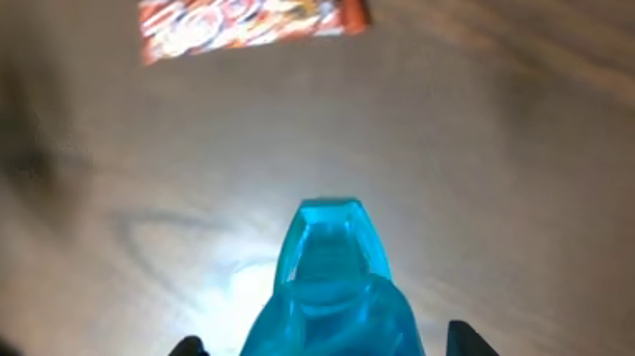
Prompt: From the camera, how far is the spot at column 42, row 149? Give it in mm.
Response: 446 mm

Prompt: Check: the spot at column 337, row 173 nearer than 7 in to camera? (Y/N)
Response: N

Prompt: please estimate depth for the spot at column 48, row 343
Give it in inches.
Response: 18.2 in

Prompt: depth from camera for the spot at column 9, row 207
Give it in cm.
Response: 45.9 cm

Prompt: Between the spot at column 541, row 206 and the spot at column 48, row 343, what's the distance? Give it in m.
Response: 0.417 m

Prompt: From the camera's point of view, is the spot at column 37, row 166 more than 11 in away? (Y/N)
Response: Y

